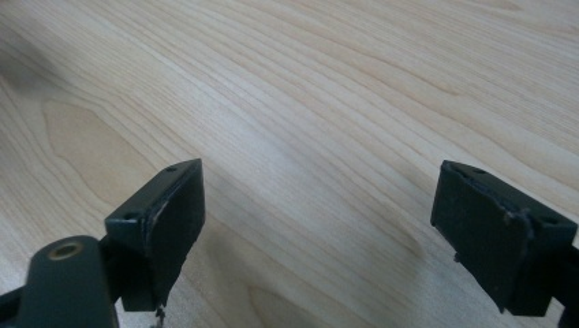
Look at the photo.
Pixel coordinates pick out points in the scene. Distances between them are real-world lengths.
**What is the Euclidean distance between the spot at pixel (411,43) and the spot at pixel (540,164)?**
8.7 cm.

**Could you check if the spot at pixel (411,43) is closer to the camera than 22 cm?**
Yes.

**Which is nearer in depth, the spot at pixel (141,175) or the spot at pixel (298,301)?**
The spot at pixel (298,301).

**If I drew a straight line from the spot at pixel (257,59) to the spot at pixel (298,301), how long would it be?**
11.6 cm.

